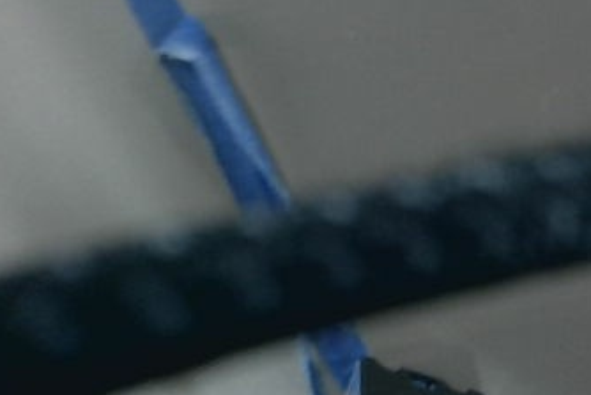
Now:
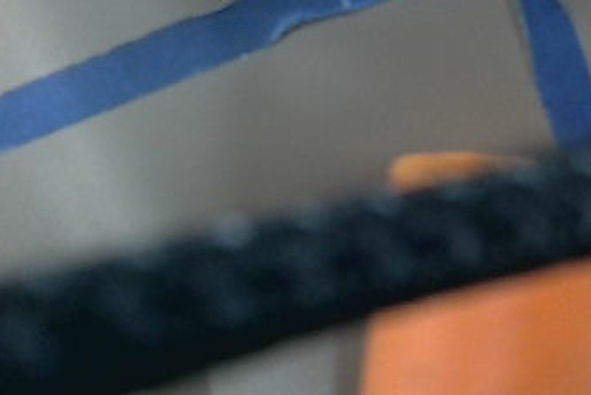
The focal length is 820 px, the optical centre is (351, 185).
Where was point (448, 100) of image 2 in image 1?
out of view
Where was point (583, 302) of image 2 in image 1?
out of view
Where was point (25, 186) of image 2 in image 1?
out of view
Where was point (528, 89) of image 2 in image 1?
out of view
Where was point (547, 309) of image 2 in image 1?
out of view
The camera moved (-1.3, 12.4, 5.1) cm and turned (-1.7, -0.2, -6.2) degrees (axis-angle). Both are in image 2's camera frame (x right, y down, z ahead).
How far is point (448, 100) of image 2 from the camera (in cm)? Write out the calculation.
In image 1: out of view, so can't triangulate
Estimated depth ≈ 15.3 cm
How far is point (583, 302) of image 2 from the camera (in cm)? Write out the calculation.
In image 1: out of view, so can't triangulate
Estimated depth ≈ 12.3 cm
